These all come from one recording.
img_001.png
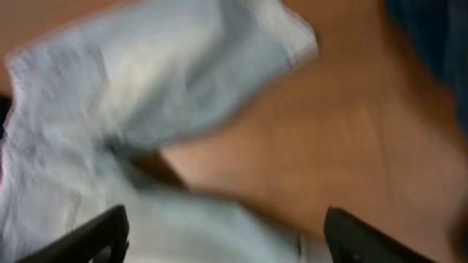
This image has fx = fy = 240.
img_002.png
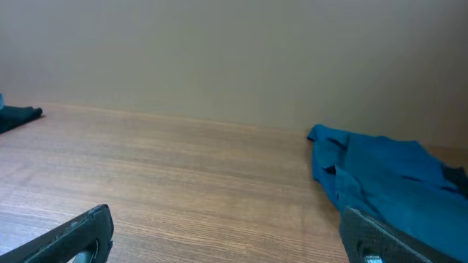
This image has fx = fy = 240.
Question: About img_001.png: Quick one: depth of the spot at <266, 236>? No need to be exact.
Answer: about 242 millimeters

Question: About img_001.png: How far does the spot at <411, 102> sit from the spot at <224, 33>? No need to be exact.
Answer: about 214 millimeters

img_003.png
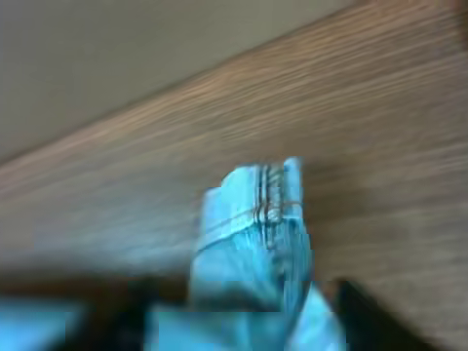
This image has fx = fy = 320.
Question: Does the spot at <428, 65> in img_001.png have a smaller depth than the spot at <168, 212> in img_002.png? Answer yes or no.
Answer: yes

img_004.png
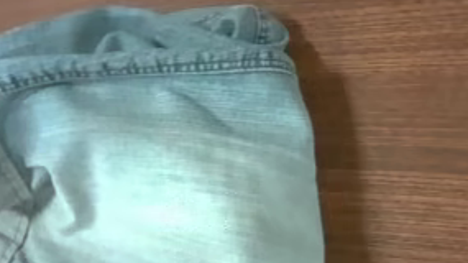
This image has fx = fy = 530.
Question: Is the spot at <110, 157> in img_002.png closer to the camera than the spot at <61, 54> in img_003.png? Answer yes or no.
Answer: no

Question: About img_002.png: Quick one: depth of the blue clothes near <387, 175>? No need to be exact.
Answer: about 393 millimeters

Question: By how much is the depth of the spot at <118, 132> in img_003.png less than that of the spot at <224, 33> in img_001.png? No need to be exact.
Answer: 67 millimeters

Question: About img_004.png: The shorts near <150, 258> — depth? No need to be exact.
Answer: about 288 millimeters

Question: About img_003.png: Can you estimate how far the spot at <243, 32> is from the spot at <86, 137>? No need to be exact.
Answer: about 141 millimeters

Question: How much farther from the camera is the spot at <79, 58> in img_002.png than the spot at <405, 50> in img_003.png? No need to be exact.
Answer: 456 millimeters

